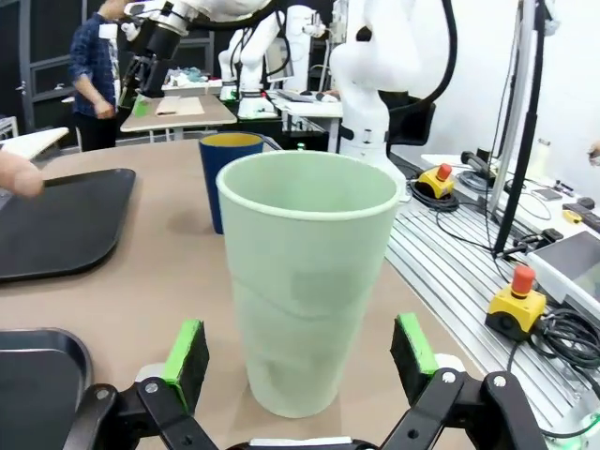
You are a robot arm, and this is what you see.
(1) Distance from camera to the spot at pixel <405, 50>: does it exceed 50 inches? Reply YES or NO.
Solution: NO.
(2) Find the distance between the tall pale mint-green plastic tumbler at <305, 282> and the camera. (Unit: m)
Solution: 0.136 meters.
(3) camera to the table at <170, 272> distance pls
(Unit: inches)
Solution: 13.3 inches.
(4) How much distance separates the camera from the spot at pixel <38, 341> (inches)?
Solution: 8.7 inches.
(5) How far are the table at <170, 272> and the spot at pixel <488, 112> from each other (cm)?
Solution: 282.0 centimeters.
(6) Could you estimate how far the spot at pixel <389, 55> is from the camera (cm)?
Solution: 62.1 centimeters.
